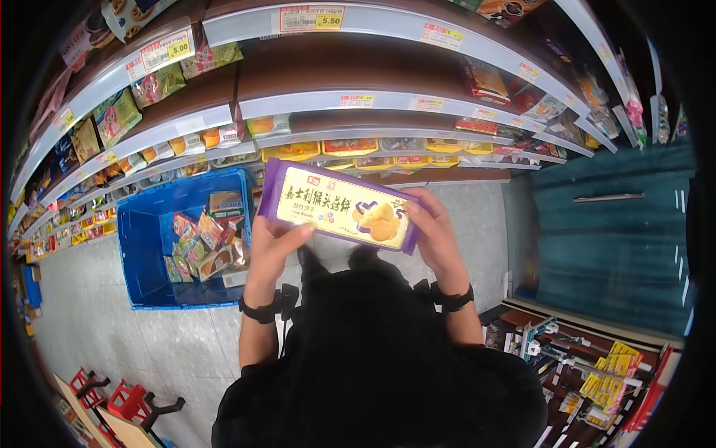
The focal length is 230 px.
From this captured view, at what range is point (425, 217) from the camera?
28.9cm

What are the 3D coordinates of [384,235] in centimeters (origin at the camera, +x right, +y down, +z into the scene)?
(3.8, 0.8, 30.3)

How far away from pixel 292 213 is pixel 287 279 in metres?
1.170

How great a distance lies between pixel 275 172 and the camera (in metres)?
0.279

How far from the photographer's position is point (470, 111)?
44.6 cm

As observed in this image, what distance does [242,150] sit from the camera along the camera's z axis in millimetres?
502

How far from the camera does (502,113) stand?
0.460 meters

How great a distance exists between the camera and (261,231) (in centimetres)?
29.4

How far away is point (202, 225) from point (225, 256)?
146mm

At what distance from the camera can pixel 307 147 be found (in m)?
0.674

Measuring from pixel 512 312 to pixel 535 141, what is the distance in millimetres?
1567

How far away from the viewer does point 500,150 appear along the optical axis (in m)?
0.832

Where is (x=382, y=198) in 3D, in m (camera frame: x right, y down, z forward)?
(0.034, -0.039, 0.290)

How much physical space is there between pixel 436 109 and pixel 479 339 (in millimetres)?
488

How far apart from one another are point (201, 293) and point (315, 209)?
80.7 centimetres

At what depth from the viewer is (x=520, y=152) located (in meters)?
0.869

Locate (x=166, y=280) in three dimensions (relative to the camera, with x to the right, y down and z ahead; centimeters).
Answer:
(-85.6, 23.1, 75.2)
